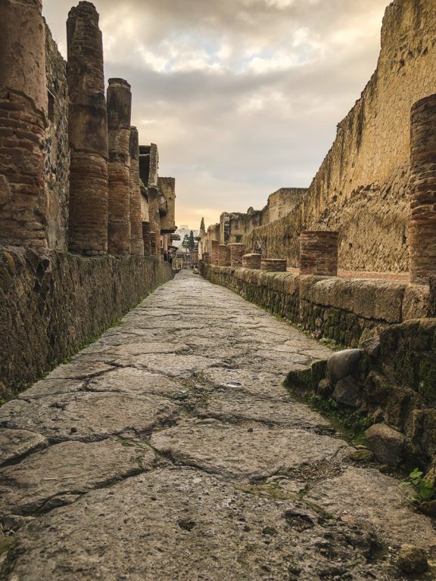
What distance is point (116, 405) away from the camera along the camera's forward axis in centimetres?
241

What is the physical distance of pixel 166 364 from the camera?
3400mm

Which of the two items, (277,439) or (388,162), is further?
(388,162)

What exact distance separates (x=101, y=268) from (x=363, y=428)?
3763 millimetres

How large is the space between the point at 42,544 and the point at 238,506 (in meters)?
0.59

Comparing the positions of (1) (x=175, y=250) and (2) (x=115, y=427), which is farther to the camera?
(1) (x=175, y=250)

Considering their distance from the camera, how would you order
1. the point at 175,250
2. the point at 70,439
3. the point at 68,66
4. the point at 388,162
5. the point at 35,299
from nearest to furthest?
the point at 70,439, the point at 35,299, the point at 68,66, the point at 388,162, the point at 175,250

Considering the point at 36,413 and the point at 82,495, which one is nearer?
the point at 82,495

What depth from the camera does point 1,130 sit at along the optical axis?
3193mm

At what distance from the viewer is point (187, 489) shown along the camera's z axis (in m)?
1.53

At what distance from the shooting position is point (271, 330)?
5270 millimetres

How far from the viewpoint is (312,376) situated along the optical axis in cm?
265

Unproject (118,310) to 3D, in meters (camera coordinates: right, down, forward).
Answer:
(-1.38, 0.28, 6.19)

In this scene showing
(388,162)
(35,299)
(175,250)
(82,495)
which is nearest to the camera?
(82,495)

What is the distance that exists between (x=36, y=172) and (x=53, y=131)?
8.35 feet

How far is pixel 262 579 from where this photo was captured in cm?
111

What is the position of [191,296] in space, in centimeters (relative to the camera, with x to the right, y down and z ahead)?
(-63, 13, 1045)

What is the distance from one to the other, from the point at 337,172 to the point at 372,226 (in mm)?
2739

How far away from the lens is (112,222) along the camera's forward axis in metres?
8.66

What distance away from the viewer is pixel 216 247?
20547mm

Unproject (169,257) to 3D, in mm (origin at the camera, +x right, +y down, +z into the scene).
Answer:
(-3438, -2319, 31469)

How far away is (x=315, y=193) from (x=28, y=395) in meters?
10.5

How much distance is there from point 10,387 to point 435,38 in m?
6.92
